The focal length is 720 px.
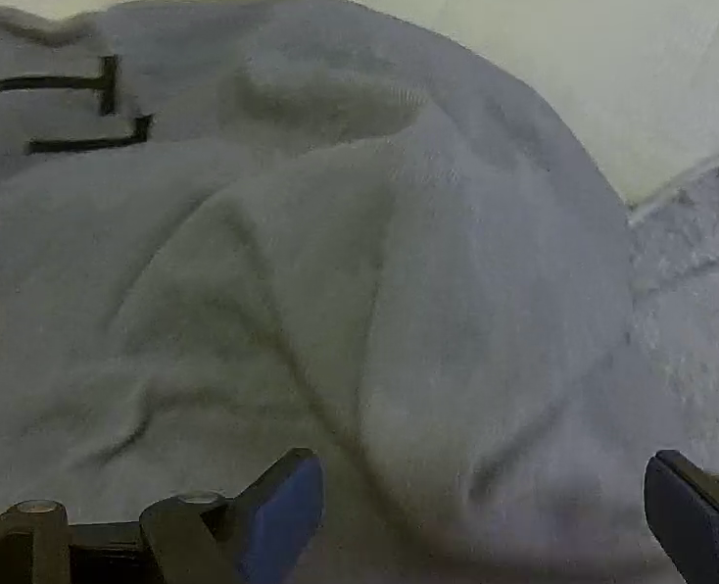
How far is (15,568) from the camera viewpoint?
0.267 ft

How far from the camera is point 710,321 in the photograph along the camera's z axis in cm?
36.2

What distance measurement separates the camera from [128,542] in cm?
8.6

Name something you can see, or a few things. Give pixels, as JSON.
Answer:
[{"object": "pants", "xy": [250, 278]}]

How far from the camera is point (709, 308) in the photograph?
1.206 ft
